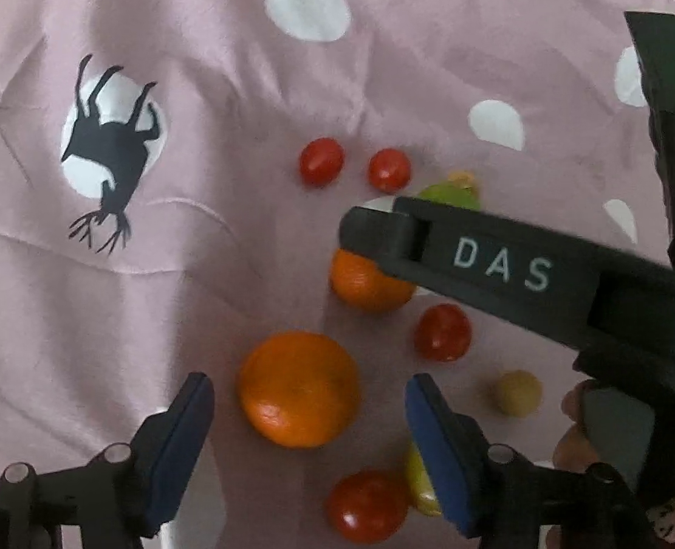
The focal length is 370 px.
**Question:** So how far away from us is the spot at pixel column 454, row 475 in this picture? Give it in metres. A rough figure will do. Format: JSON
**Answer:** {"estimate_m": 0.07}

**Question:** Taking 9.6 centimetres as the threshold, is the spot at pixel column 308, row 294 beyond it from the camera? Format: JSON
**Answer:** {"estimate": true}

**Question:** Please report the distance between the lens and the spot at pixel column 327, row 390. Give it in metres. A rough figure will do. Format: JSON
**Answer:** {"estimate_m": 0.12}

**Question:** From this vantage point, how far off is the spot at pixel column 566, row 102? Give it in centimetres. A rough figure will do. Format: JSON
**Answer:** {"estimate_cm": 28}

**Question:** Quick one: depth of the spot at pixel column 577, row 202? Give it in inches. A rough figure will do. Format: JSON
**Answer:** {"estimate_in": 10}

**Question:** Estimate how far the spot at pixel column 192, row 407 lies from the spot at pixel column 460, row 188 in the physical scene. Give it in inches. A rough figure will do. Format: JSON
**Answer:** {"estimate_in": 8}

